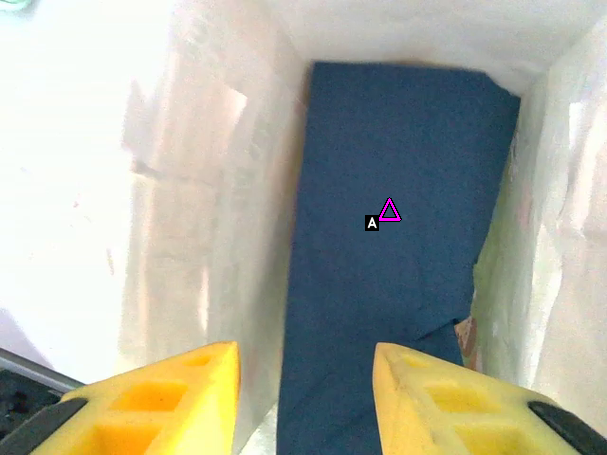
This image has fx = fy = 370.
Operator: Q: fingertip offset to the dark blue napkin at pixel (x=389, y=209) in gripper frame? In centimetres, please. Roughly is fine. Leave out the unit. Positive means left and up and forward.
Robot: (-4, 0, 9)
